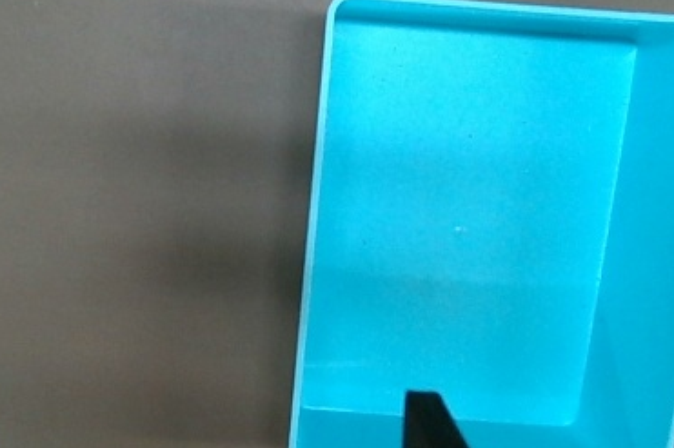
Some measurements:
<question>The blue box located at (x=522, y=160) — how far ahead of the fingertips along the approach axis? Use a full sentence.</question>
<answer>The forward offset of the blue box located at (x=522, y=160) from the gripper's fingertips along the gripper's axis is 34.4 centimetres.</answer>
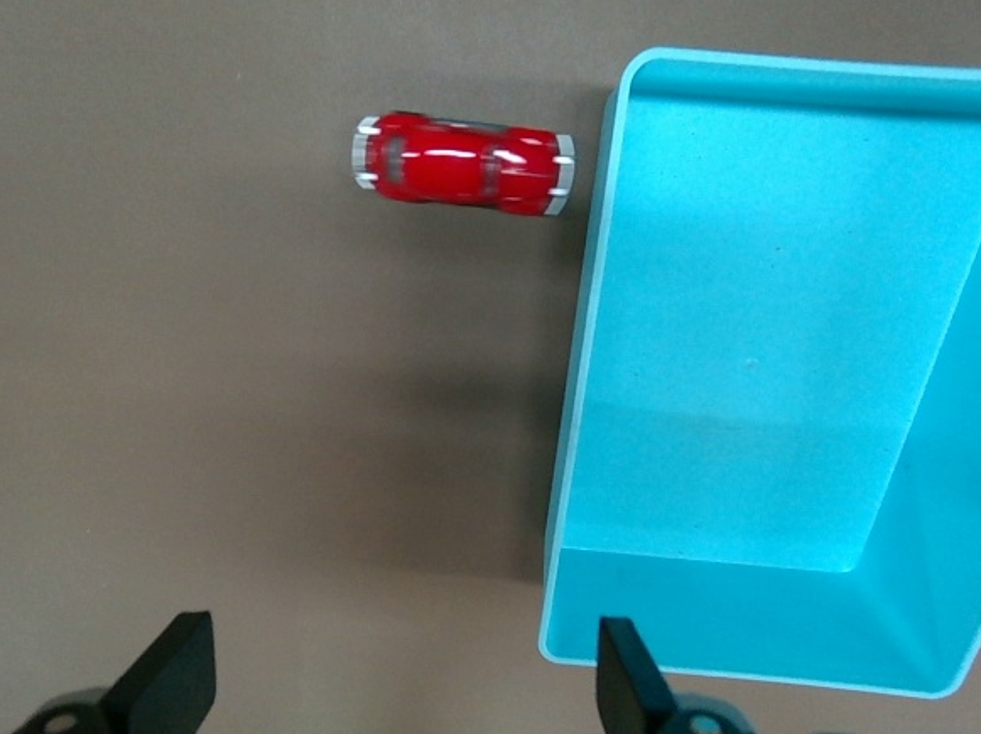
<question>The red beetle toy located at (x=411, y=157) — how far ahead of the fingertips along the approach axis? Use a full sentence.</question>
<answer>The forward offset of the red beetle toy located at (x=411, y=157) from the gripper's fingertips along the gripper's axis is 18.1 centimetres.</answer>
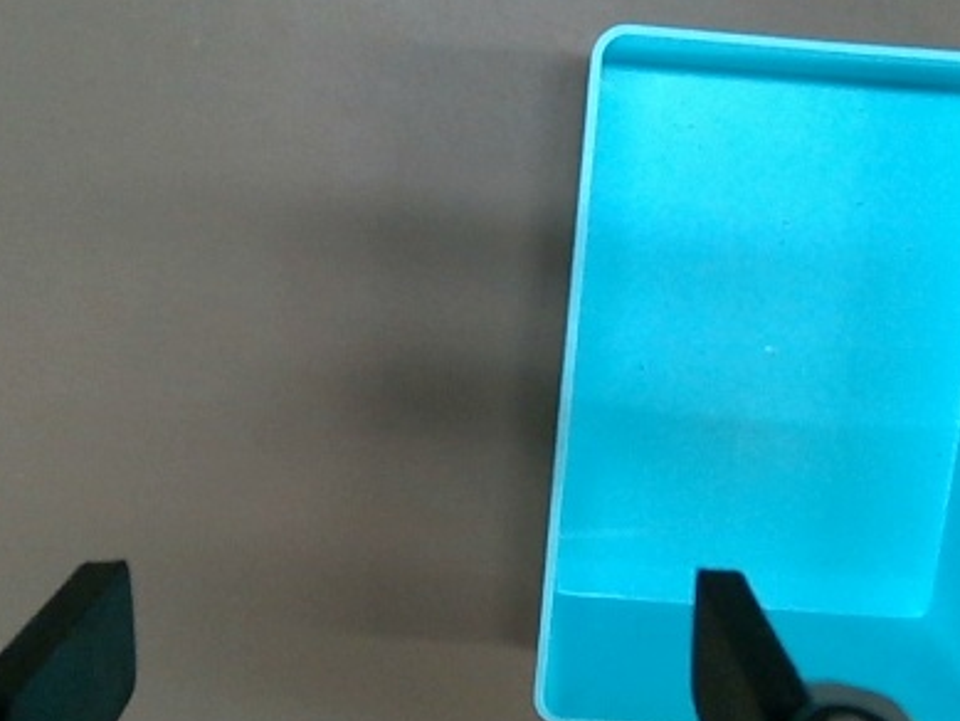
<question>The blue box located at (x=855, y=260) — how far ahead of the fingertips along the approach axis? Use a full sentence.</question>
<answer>The forward offset of the blue box located at (x=855, y=260) from the gripper's fingertips along the gripper's axis is 34.4 centimetres.</answer>
